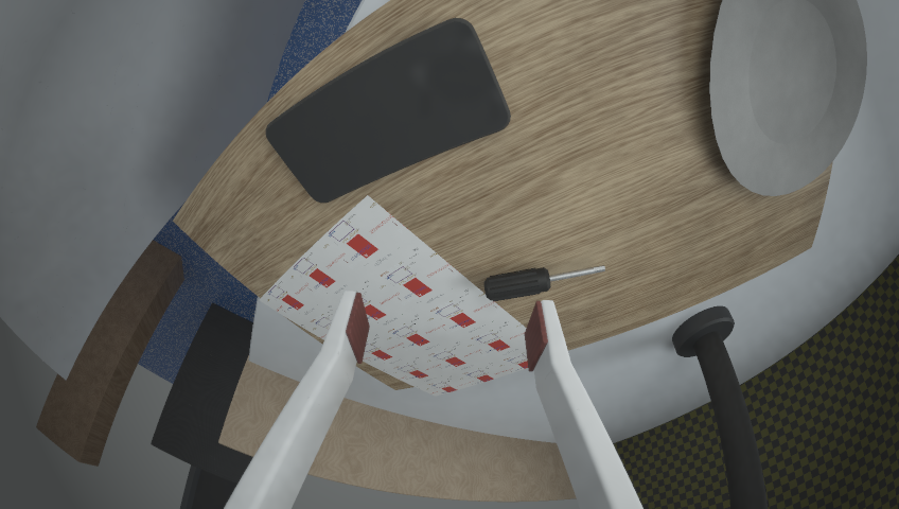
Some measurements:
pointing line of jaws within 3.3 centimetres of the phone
No.
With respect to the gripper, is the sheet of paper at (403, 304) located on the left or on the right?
left
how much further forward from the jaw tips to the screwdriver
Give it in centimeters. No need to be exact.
10
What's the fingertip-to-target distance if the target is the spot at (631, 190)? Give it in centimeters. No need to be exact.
18
